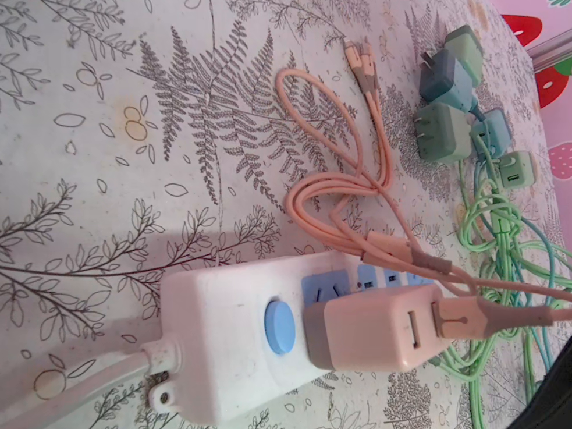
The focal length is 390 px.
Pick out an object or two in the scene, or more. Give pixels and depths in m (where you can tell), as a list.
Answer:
- white power strip (227, 326): 0.137 m
- pink plug (378, 326): 0.137 m
- pink cable (474, 314)

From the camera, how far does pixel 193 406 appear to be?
0.435ft

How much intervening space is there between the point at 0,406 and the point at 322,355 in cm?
10.9

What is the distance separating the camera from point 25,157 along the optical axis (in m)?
0.13

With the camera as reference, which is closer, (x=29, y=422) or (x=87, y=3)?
(x=29, y=422)

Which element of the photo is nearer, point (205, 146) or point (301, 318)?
point (301, 318)

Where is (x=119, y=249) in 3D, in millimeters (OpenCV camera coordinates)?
(-63, 13, 149)

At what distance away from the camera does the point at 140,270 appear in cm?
15.2

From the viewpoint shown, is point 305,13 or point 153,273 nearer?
point 153,273

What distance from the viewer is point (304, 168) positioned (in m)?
0.23

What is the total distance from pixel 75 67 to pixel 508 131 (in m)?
0.44

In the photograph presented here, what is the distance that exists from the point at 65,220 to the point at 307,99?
15.7cm

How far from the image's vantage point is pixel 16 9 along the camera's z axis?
14.4 cm

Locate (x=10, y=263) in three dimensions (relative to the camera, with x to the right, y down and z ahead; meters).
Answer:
(-0.087, 0.015, 0.124)

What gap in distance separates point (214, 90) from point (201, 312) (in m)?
0.11

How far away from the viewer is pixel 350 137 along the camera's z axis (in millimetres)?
272

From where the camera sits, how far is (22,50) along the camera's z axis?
0.466ft

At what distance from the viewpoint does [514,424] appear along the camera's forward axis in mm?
156
